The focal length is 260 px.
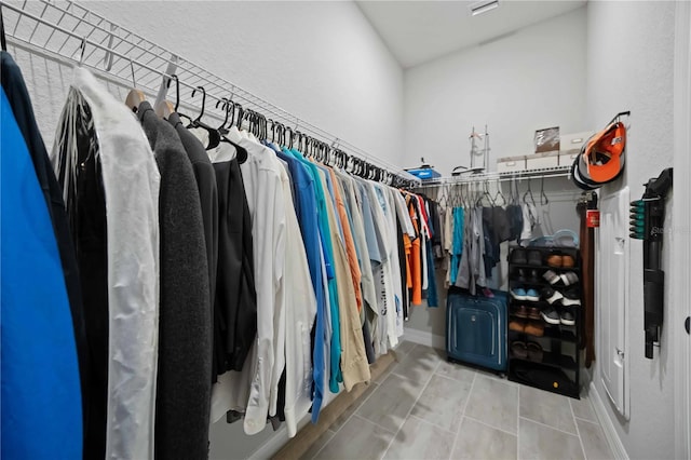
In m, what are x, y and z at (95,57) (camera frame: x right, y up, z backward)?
(-0.86, 0.59, -0.89)

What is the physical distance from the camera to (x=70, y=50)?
2.73ft

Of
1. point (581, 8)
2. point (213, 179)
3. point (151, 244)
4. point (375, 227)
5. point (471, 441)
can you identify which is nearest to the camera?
point (151, 244)

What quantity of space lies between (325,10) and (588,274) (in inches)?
107

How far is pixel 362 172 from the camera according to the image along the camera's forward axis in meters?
1.63

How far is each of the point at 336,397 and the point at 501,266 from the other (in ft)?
6.06

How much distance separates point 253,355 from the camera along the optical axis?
0.71 m

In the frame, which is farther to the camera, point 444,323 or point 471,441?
point 444,323

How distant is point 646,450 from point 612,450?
48 centimetres

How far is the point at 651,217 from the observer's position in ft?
3.37

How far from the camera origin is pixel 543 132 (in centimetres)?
219

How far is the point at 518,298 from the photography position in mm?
2066

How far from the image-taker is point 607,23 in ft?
5.51

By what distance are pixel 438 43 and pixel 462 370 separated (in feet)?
10.4

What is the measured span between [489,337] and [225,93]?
2591 millimetres

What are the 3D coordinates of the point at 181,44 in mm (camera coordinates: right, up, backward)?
(-695, 787, -1104)

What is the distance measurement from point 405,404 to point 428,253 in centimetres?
109

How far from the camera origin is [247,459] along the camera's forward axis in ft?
4.32

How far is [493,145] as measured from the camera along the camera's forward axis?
2.59 meters

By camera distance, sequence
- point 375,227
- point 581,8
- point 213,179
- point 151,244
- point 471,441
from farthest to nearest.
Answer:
1. point 581,8
2. point 471,441
3. point 375,227
4. point 213,179
5. point 151,244

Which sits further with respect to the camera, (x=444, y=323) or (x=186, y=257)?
(x=444, y=323)

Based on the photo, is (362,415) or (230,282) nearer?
(230,282)

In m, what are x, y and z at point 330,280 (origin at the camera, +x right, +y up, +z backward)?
(-0.05, -0.17, -0.87)
